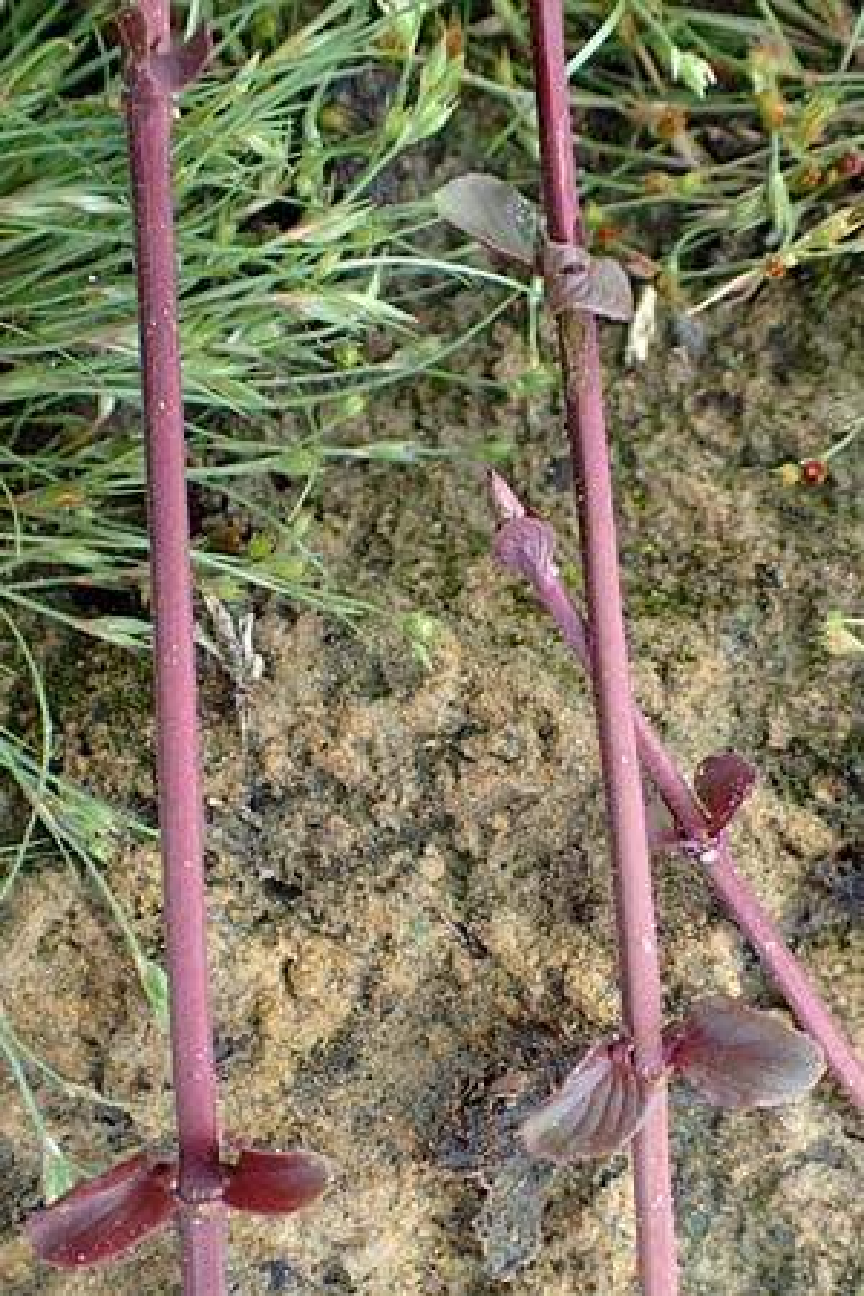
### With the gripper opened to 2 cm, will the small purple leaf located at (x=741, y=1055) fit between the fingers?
Yes.

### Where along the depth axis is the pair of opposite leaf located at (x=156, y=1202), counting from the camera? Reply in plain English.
Seen from the camera, the pair of opposite leaf located at (x=156, y=1202) lies at a depth of 25 cm.

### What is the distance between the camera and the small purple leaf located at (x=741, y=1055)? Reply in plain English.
From the viewpoint of this photo, the small purple leaf located at (x=741, y=1055) is 26 cm away.

